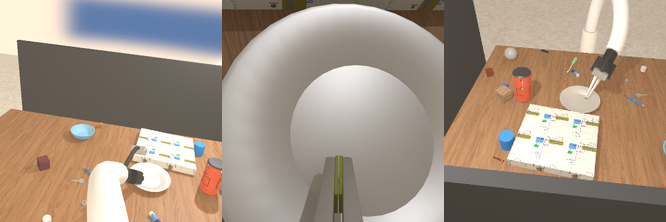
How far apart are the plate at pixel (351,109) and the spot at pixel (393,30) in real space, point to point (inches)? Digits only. 2.3
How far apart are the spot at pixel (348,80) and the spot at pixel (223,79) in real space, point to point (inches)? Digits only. 2.6
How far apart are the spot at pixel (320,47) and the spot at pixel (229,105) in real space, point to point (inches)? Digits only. 2.3
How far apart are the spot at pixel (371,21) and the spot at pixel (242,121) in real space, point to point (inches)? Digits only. 3.8
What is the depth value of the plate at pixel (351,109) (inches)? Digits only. 4.9
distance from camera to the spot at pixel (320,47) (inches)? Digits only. 4.9
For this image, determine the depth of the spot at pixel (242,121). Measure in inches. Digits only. 3.9
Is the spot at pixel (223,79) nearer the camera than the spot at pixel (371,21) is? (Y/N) Y
